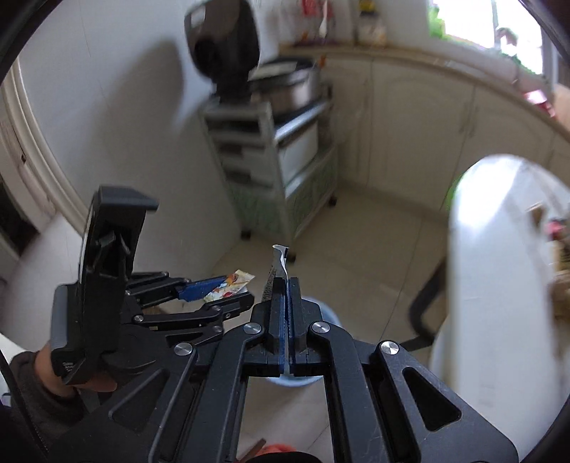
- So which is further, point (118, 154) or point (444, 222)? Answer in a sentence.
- My answer is point (444, 222).
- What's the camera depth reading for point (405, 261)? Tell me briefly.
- Close to 91.9 cm.
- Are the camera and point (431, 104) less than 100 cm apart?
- Yes
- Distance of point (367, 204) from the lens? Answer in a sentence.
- Point (367, 204) sits about 118.2 cm away.
